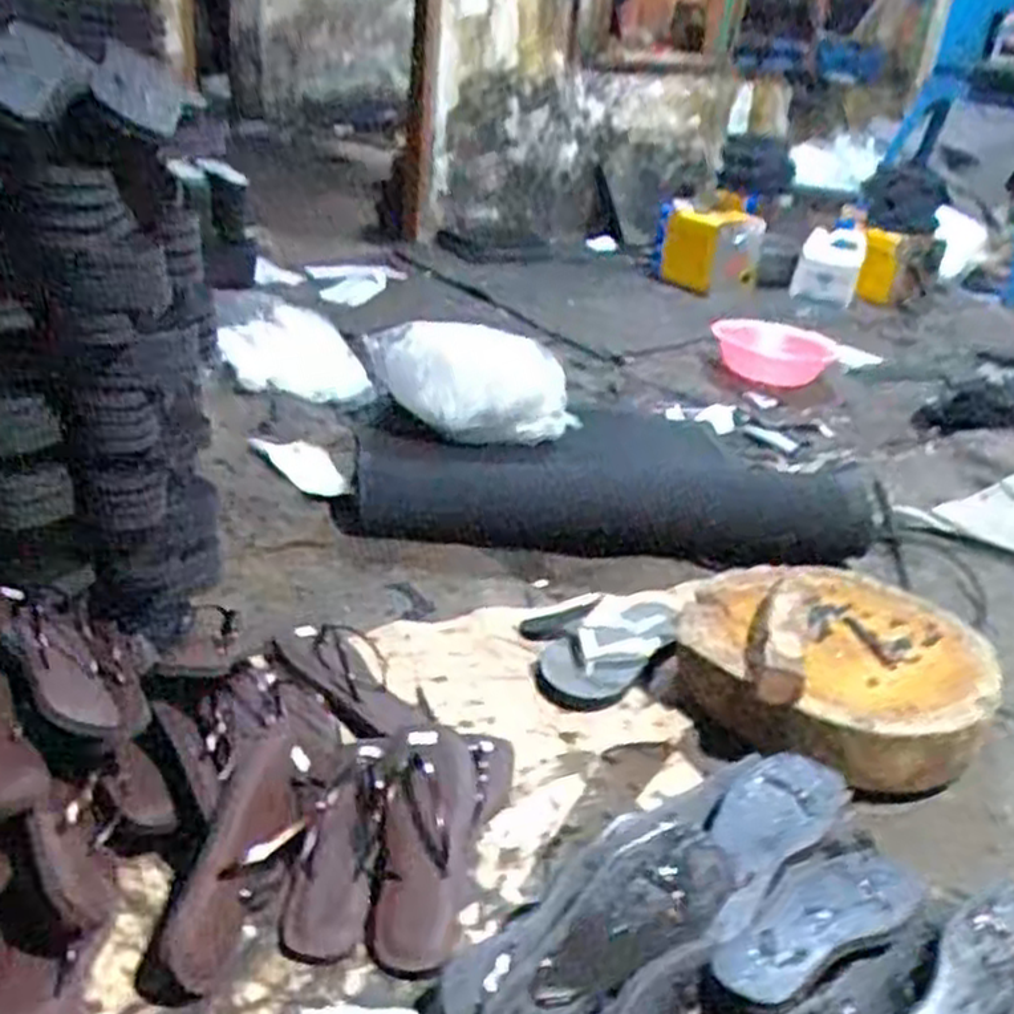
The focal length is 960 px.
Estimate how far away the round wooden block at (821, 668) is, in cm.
112.4
